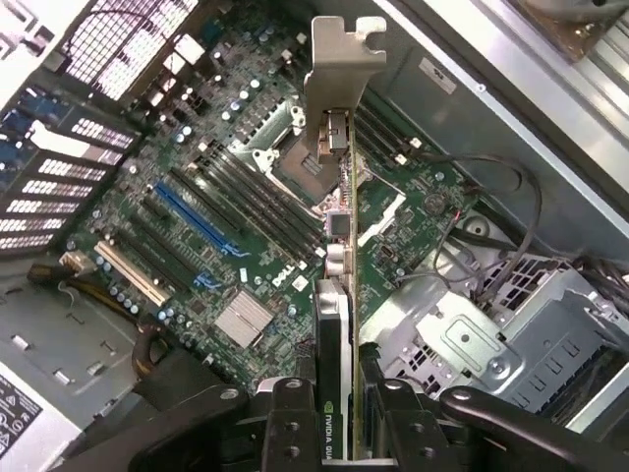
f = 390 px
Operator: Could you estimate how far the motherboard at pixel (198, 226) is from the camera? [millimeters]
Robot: 375 millimeters.
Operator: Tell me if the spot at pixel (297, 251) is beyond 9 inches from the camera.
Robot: Yes.
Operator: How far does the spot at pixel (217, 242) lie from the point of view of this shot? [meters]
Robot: 0.374 meters.
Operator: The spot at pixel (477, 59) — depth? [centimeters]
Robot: 22.3 centimeters.
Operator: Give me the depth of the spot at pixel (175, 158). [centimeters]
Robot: 37.8 centimeters.
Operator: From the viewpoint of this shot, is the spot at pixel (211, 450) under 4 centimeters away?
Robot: No.
